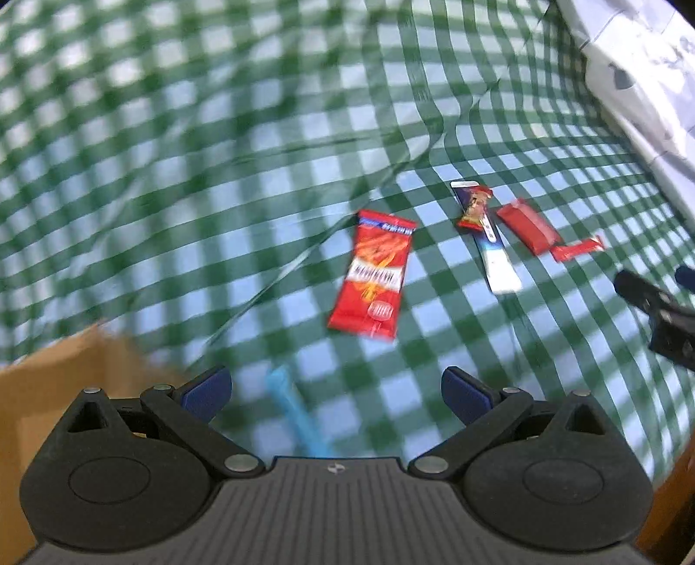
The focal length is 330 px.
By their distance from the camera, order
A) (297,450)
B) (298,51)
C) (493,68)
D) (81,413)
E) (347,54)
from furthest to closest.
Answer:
(493,68)
(347,54)
(298,51)
(297,450)
(81,413)

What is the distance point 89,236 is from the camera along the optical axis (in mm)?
330

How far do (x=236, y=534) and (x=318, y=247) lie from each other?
0.317 metres

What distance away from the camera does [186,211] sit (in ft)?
1.073

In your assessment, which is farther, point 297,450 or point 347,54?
point 347,54

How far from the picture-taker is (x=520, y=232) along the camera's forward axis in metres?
0.338

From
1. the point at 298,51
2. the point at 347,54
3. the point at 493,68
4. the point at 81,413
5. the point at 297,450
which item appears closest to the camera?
the point at 81,413

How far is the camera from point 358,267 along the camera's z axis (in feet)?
1.054

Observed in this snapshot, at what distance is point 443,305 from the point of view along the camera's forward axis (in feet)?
1.010

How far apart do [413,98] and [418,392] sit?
0.346 m

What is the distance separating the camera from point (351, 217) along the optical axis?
35.7 cm

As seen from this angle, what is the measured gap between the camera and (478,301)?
30.7cm

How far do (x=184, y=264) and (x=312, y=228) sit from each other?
15.1 cm

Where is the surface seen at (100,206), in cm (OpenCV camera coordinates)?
(-30.5, -10.8, 32.3)

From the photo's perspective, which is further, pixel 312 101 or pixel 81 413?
pixel 312 101

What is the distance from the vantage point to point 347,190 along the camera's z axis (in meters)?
0.358

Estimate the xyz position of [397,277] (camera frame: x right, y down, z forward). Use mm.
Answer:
(58, -13, 318)

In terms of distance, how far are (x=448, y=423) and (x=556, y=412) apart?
197mm

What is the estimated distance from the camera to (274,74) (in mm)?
279

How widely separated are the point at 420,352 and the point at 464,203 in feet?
0.635

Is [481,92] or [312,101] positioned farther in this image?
[481,92]

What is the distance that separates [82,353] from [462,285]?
13.60 inches

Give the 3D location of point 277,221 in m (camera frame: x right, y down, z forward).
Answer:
(-0.068, -0.076, 0.348)
